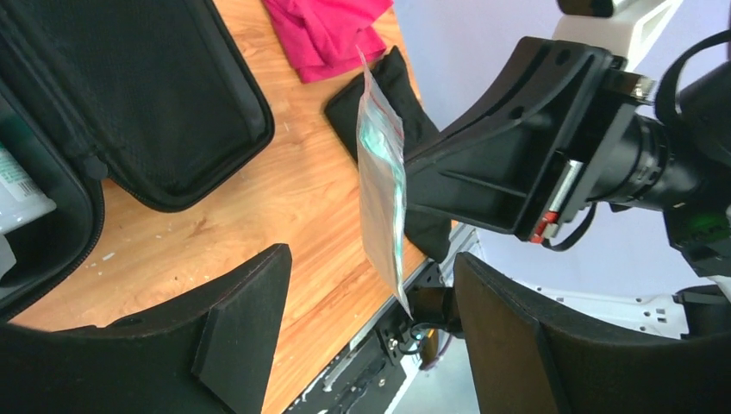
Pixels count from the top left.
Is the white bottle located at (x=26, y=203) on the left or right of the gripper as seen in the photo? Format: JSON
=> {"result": "left"}
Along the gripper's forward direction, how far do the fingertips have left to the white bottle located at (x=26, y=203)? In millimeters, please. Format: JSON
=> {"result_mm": 48}
